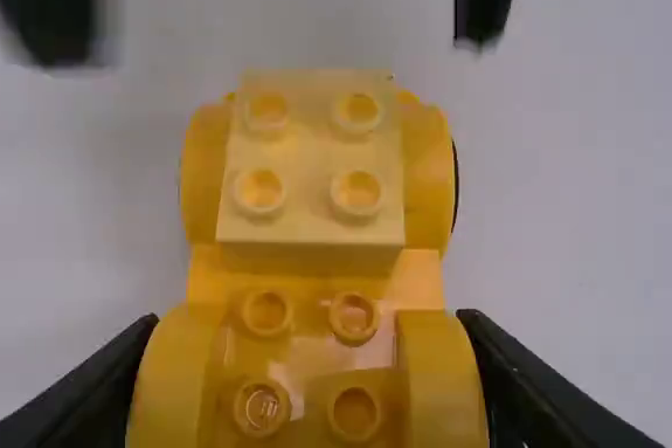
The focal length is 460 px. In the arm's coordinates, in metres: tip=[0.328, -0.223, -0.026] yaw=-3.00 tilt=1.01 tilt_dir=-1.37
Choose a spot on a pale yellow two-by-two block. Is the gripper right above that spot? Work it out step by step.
Pale yellow two-by-two block: pixel (310, 156)
Spot straight below the gripper: (310, 337)
Gap right in the image ≈ 0.003 m
Gap up in the image ≈ 0.025 m
Image right, in the arm's axes = (cos(yaw), sin(yaw)) = (cos(-3.00), sin(-3.00)) = (-0.990, -0.141)
Image up, in the arm's axes = (-sin(yaw), cos(yaw)) = (0.141, -0.990)
Move = gap right × image right + gap up × image up = 0.003 × (-0.990, -0.141) + 0.025 × (0.141, -0.990) = (0.001, -0.025) m
Target = tip + move = (0.328, -0.223) + (0.001, -0.025) = (0.329, -0.248) m
Length of the move = √(0.001² + (-0.025)²) = 0.025 m
Lined up (within 0.02 m)? 0.025 ≥ 0.02, so no
